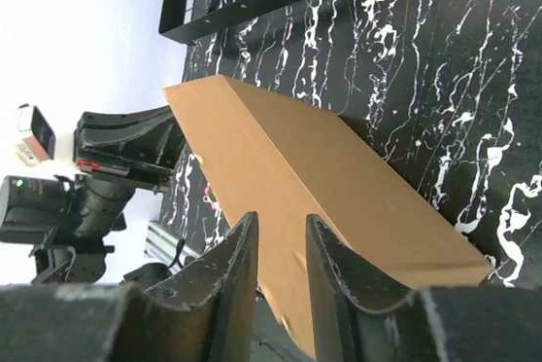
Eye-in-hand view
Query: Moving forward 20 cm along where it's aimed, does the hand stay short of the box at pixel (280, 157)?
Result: No
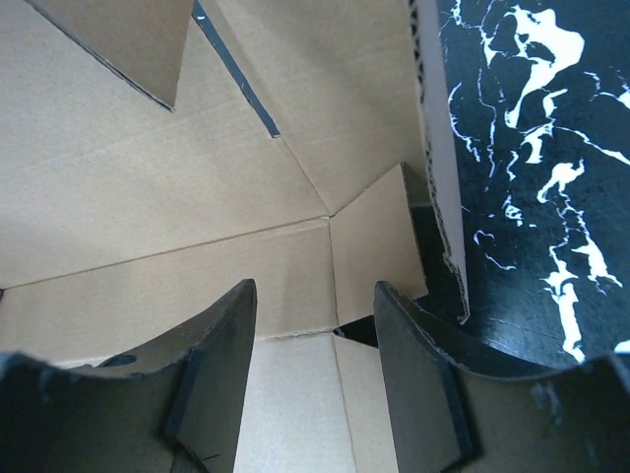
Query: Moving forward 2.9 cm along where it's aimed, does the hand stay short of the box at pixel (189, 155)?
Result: Yes
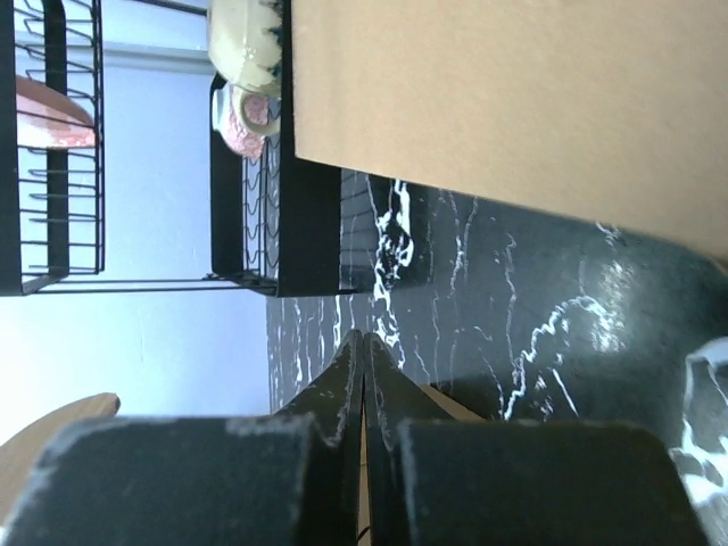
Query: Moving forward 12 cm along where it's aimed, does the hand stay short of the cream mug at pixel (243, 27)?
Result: Yes
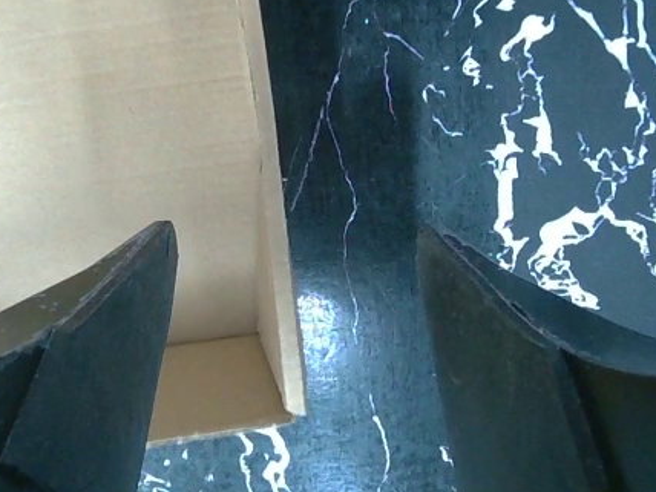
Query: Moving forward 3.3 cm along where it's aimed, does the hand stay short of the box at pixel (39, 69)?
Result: Yes
